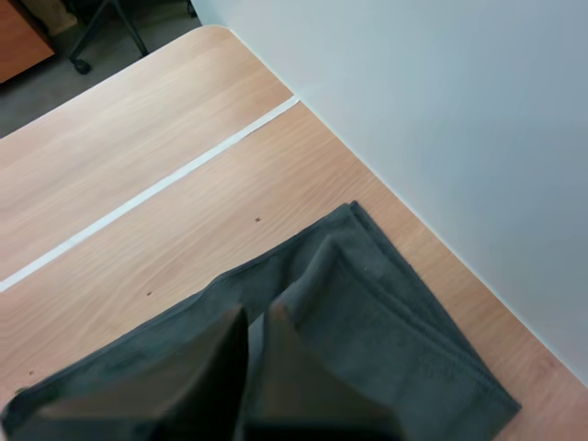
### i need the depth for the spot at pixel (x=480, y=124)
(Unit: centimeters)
It's about 17.5 cm away.

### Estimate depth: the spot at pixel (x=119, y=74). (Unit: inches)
Around 19.0 in.

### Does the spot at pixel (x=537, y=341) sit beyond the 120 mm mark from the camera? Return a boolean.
true

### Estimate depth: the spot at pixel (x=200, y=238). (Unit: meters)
The spot at pixel (x=200, y=238) sits about 0.341 m away.

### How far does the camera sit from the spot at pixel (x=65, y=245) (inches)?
Approximately 14.5 in.

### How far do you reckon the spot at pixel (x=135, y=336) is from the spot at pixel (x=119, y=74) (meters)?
Best guess: 0.364 m.

